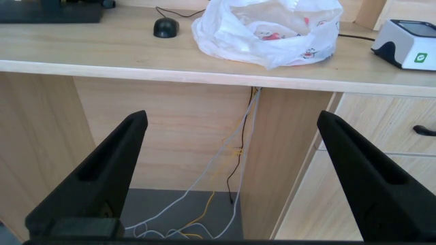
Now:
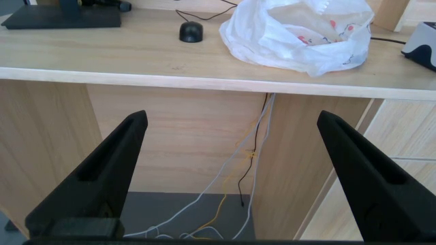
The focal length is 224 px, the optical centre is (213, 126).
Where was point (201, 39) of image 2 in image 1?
[175, 35]
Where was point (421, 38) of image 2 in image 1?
[387, 35]
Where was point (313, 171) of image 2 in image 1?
[287, 166]
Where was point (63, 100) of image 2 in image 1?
[49, 94]
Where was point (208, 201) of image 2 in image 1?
[195, 198]
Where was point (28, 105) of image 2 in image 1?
[12, 98]
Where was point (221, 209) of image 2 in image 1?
[210, 206]
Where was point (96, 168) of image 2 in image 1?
on the gripper
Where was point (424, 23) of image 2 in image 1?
[391, 20]
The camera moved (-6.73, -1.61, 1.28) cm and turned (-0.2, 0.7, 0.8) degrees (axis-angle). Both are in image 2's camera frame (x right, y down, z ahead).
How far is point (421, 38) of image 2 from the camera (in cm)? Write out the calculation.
Match in image 1: (387, 35)
Lens distortion: too large to triangulate
Depth ~ 43.6 cm
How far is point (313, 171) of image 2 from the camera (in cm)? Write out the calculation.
Match in image 1: (287, 166)
Lens distortion: small
Corrected for the turn = (287, 166) rotated by (0.2, -0.7, -0.8) degrees = (284, 164)
Shift in x = 284 - 313 = -29 px
Pixels from centre = 284 - 213 = 71 px
Depth = (focal length * move right - pixels from centre * move ahead) / shift = (224 * (-6.73) - 71 * 1.28) / (-29) = (-1507.52 - 90.88) / (-29) = -1598.4 / (-29) = 55.1 cm
